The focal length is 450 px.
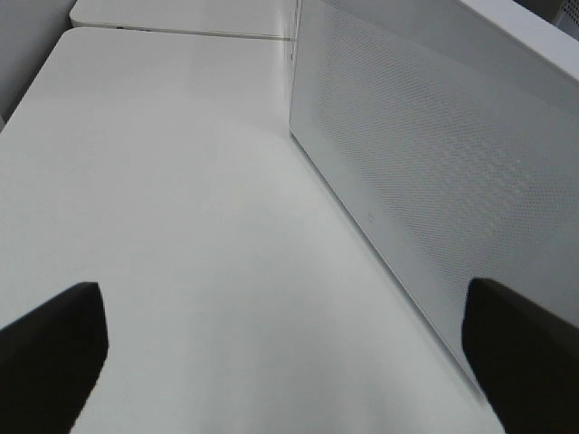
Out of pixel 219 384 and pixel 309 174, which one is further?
pixel 309 174

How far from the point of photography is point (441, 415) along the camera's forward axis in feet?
1.073

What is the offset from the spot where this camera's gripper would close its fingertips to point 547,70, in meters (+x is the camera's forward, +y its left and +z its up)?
(0.090, -0.122, 0.091)

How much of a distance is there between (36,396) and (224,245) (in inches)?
13.02

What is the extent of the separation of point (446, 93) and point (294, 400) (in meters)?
0.238

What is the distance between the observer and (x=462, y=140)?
0.276 m

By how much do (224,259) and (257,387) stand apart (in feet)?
0.385

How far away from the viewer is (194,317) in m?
0.370

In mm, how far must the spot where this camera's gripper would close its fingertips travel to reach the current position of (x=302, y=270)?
286

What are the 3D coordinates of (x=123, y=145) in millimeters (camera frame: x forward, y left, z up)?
(506, 185, 59)

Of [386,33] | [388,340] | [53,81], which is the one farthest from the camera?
[53,81]

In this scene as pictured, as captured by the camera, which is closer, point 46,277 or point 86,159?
point 46,277

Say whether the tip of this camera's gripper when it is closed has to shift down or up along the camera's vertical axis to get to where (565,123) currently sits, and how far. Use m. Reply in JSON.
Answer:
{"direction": "up", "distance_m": 0.066}

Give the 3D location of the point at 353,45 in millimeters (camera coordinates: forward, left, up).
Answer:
(357, -52, 121)

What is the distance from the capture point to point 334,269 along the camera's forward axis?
0.406 meters

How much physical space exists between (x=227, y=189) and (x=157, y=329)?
16.1 cm

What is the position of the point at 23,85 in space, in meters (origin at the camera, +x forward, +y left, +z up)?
(0.598, 0.351, 0.148)

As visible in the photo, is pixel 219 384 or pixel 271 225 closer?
pixel 219 384

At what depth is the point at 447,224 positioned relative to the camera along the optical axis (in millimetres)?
313

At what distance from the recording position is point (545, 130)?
8.76 inches

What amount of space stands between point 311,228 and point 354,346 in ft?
0.401

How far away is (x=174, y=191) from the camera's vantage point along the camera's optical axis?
46.2cm

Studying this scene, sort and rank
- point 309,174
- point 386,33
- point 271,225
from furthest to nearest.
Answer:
point 309,174
point 271,225
point 386,33

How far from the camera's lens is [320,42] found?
15.90 inches

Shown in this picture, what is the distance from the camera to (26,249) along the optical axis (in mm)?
408

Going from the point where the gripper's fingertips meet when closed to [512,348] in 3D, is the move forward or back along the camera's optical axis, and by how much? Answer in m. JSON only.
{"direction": "back", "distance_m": 0.021}

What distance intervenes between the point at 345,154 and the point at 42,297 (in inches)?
11.42
